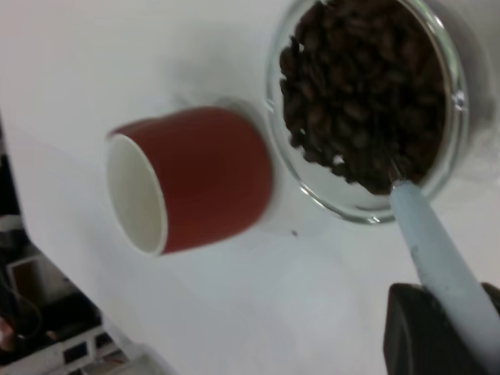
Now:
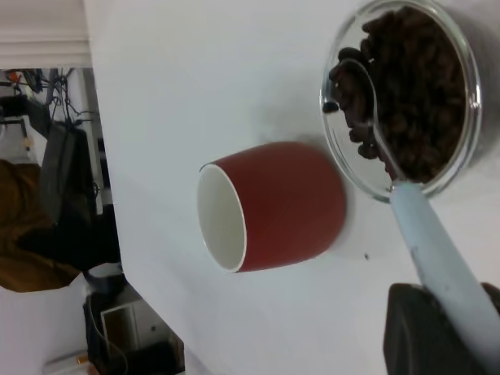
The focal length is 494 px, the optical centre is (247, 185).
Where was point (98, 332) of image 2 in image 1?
[7, 286]
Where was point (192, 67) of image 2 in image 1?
[96, 11]
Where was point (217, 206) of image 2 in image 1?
[130, 180]
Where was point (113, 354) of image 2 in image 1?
[24, 307]
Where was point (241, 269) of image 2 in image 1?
[161, 253]
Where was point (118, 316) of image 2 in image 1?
[28, 269]
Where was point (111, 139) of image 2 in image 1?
[4, 87]
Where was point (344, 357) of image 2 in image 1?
[269, 332]
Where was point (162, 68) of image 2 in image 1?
[60, 9]
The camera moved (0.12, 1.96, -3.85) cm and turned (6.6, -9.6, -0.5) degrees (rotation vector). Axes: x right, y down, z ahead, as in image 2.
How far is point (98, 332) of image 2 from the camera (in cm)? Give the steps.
Match in image 1: (7, 286)
Lens distortion: small
With the camera's turn undone = (7, 286) rotated by (-6.6, 9.6, 0.5) degrees = (96, 337)
Shift in y = 337 − 332 = 5 px, too small to triangulate
Estimated depth ≈ 314.3 cm
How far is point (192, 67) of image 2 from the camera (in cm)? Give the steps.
Match in image 1: (96, 11)
Lens distortion: small
With the camera's turn undone = (96, 11) rotated by (-6.6, 9.6, 0.5) degrees = (187, 77)
Shift in y = 77 − 67 = 10 px
Pixels from centre = 77 − 185 = -108 px
Depth = (focal length × move down − pixels from centre × move ahead) ÷ shift = (494 × 1.96 − (-108) × (-3.85)) ÷ 10 = (968.24 − 415.8) ÷ 10 = 552.44 ÷ 10 = 55.2 cm
